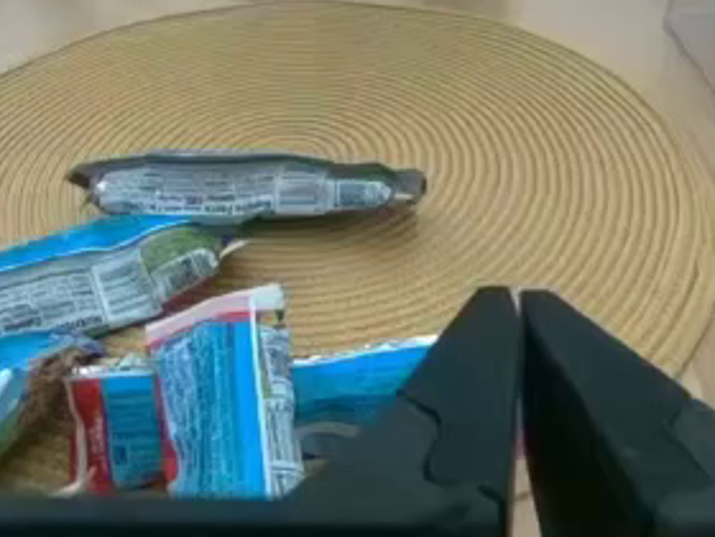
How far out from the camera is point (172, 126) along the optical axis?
397 millimetres

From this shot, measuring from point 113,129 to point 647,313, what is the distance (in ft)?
0.842

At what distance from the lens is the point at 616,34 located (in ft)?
1.538

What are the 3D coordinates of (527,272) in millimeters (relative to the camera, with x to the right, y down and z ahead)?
(64, 1, 308)

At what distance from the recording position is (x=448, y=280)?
306 mm

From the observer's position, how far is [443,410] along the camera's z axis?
0.073 m

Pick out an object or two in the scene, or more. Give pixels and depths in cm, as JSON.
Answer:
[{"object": "blue bar", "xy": [169, 395], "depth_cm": 22.8}]

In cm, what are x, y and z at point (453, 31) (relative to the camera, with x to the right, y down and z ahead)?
(5.7, -13.9, 47.3)

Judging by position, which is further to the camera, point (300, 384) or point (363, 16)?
point (363, 16)

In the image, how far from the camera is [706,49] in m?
0.450

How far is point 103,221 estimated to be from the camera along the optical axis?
1.016ft

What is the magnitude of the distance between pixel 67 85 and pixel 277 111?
0.114 metres

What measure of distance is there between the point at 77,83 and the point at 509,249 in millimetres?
251

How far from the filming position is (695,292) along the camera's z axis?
0.970 feet

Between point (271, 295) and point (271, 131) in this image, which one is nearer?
point (271, 295)

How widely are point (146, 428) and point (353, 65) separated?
0.263 metres

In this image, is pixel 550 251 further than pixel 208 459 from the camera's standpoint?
Yes

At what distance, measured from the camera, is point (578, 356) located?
0.279 feet
